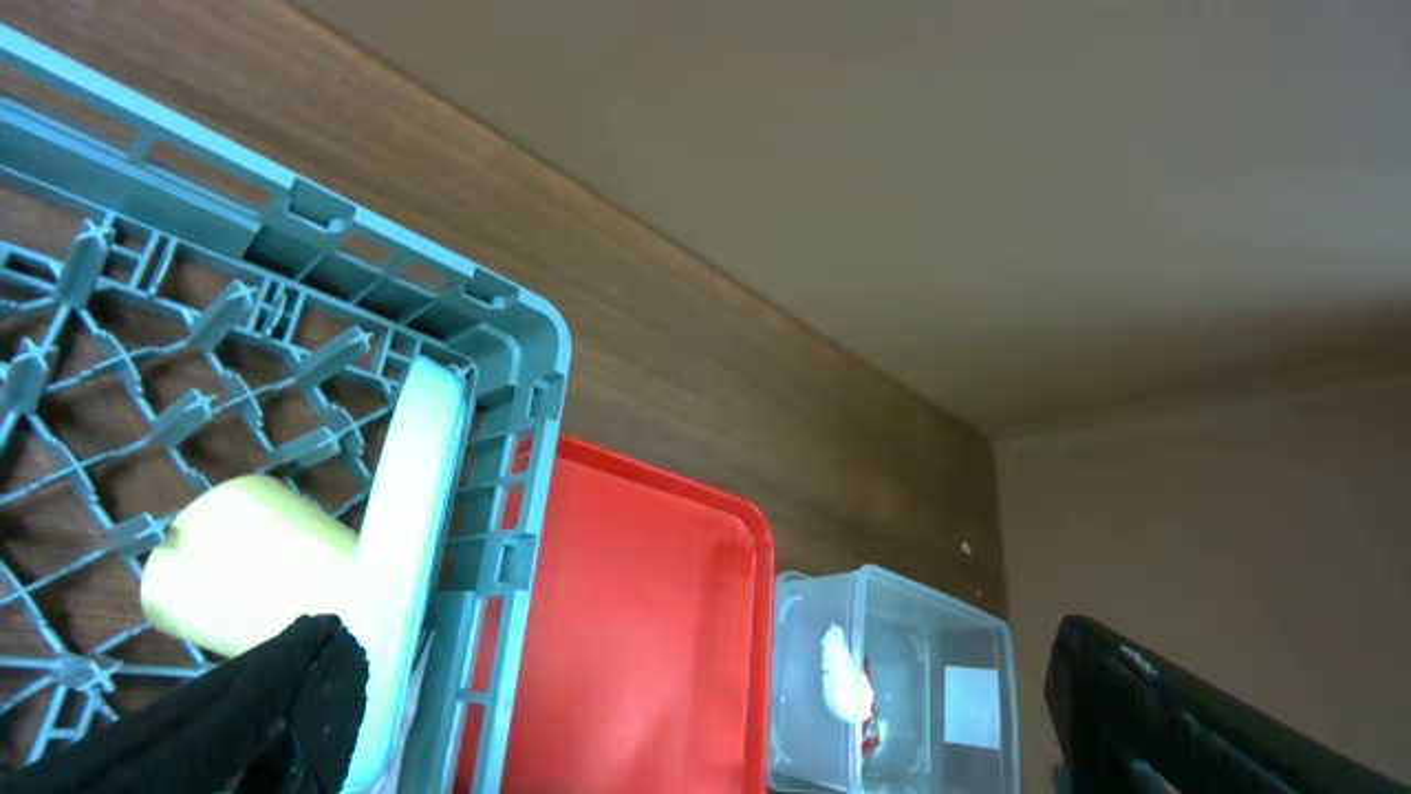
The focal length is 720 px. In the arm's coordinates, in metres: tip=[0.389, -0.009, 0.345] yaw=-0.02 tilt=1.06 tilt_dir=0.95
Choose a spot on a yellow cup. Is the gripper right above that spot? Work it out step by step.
Yellow cup: at (252, 563)
Going straight down, the gripper lands at: (164, 646)
Offset right in the picture ≈ 0.011 m
Offset up in the picture ≈ 0.033 m
Picture right, in the arm's axes = (cos(yaw), sin(yaw)) = (cos(-0.02), sin(-0.02)) = (1.000, -0.020)
Picture up, in the arm's axes = (-sin(yaw), cos(yaw)) = (0.020, 1.000)
Move = offset right × picture right + offset up × picture up = 0.011 × (1.000, -0.020) + 0.033 × (0.020, 1.000) = (0.012, 0.033) m
New position = tip + move = (0.389, -0.009) + (0.012, 0.033) = (0.401, 0.024) m
Distance to move = √(0.012² + 0.033²) = 0.035 m
Lined up (within 0.02 m)? 0.035 ≥ 0.02, so no
